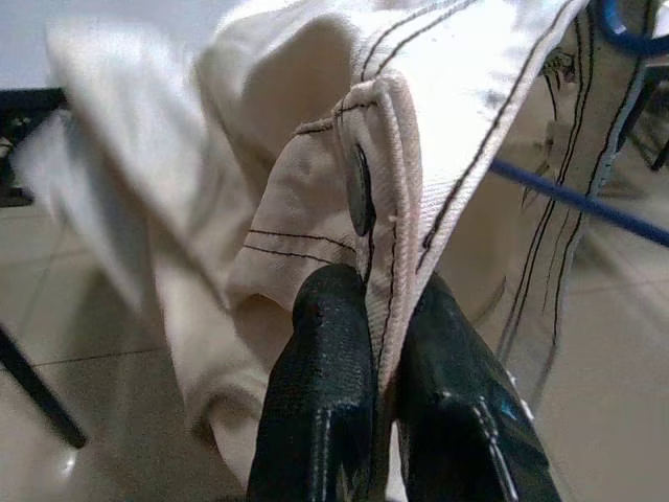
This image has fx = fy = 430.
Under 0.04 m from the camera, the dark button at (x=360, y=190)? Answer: No
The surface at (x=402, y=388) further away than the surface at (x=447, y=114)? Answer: No
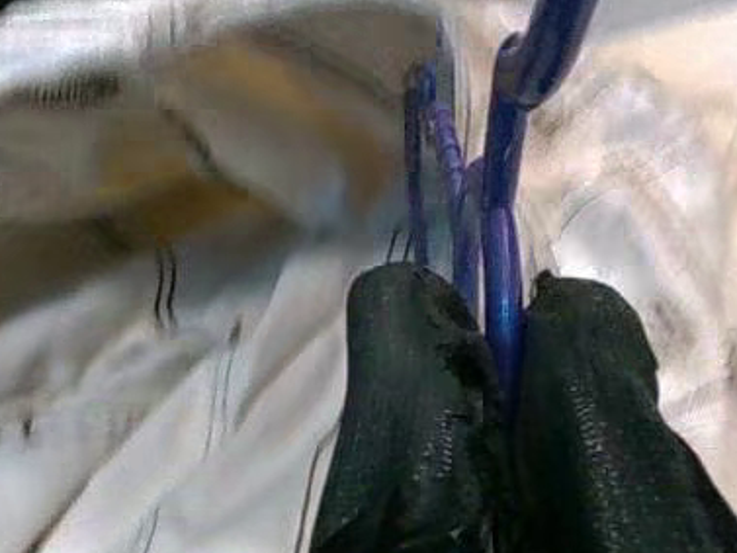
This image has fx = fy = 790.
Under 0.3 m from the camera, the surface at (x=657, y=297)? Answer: Yes
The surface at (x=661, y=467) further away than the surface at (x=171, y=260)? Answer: No
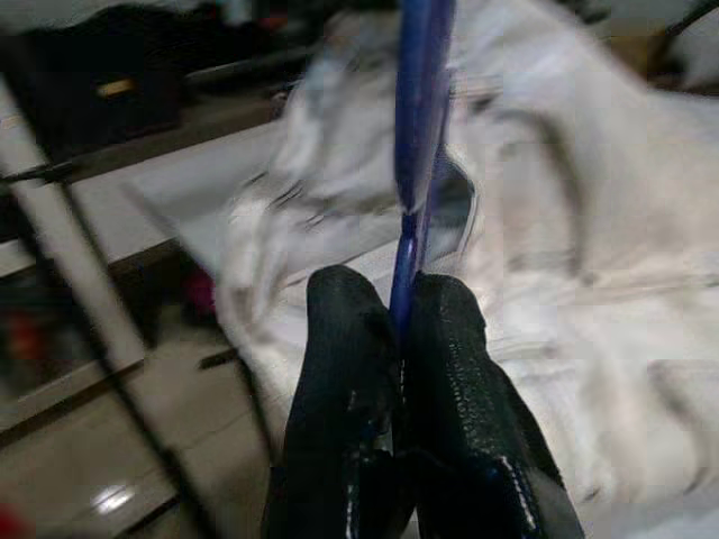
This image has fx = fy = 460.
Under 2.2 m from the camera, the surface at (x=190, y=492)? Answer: Yes
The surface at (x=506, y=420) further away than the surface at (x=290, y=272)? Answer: No
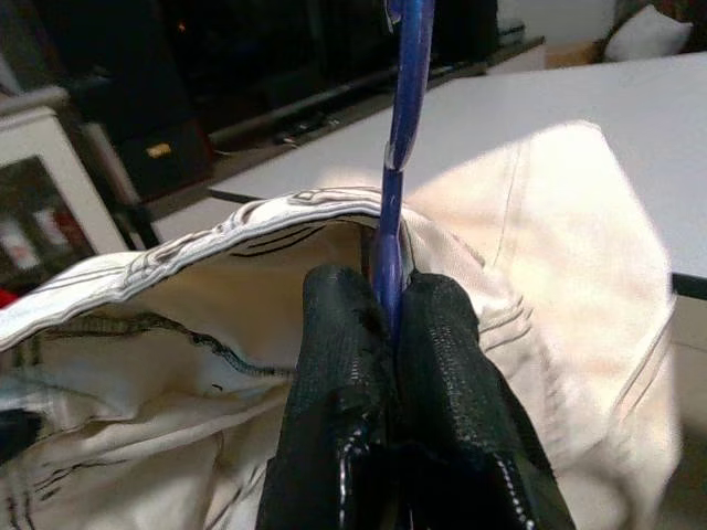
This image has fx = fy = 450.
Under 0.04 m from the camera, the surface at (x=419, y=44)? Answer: No
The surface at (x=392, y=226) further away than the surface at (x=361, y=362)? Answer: Yes
